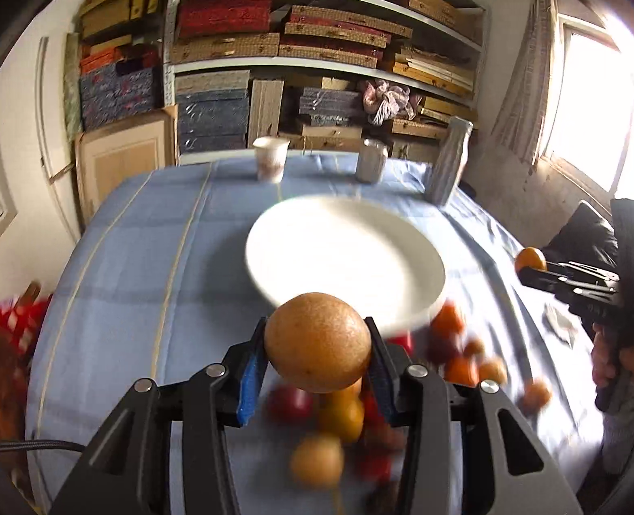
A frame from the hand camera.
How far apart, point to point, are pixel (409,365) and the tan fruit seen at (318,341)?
The real-world distance between pixel (409,365) and the tan fruit seen at (318,341) is approximately 3.4 centimeters.
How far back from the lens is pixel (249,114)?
The image puts pixel (249,114) at a depth of 113.2 centimeters.
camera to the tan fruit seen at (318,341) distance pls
Measured from the camera, the tan fruit seen at (318,341) is 8.5 centimeters away.
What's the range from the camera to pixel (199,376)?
The scene depth at pixel (199,376) is 6.8 centimeters.
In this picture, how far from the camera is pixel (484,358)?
Relative to the camera, pixel (484,358) sits at a depth of 22.7 centimeters.
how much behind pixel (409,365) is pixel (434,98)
The difference in camera distance, pixel (434,98) minus pixel (409,365), is 109.5 centimeters.
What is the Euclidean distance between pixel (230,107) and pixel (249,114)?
The direct distance between pixel (230,107) and pixel (249,114) works out to 11.4 centimeters.
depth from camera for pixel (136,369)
The range from the camera to pixel (136,369) is 18.3 centimeters.
